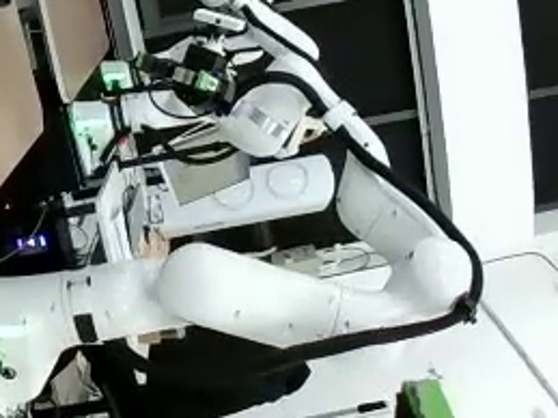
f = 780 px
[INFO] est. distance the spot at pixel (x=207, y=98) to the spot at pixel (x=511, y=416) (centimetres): 314
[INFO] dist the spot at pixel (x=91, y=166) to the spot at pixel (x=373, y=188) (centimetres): 117
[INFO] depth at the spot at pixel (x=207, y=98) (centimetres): 114
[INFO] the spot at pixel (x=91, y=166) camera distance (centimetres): 214
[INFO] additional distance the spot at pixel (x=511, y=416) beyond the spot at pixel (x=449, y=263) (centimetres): 267
